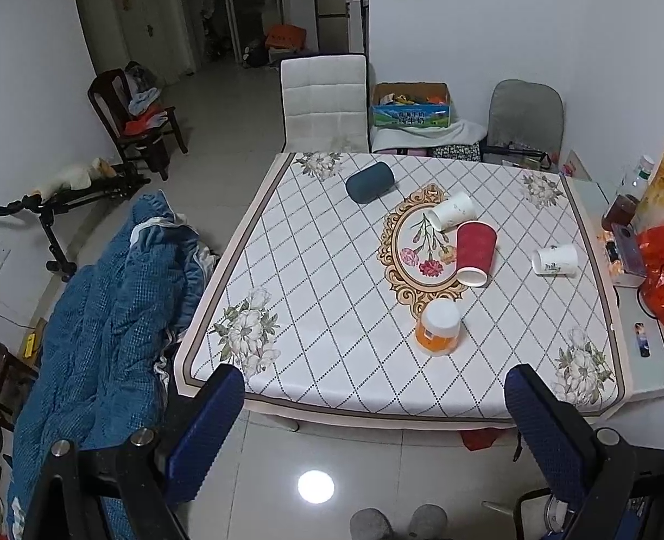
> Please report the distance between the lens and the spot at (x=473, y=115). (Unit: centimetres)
~140.6 centimetres
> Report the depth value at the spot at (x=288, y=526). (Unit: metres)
~0.917 metres
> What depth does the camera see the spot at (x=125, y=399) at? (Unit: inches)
~35.2 inches
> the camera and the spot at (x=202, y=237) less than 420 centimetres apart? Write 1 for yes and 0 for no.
1
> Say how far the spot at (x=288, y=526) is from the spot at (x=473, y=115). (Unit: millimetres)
~1934 millimetres
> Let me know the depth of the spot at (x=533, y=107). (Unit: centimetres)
~122.7 centimetres
